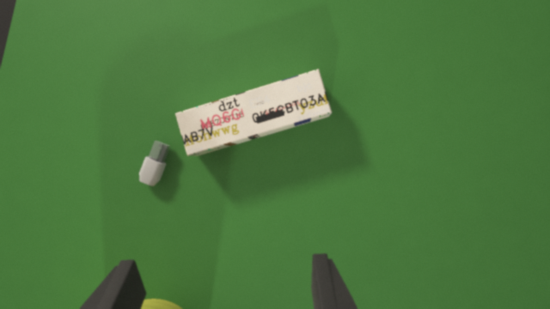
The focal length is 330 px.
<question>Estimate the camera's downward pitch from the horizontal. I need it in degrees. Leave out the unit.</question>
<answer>86</answer>
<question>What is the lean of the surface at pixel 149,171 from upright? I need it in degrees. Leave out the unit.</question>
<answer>90</answer>
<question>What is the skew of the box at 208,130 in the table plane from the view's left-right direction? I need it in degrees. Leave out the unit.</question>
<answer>16</answer>
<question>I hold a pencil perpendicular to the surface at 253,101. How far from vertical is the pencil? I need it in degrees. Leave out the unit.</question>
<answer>0</answer>
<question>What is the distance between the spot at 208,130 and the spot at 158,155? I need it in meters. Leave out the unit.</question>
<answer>0.05</answer>
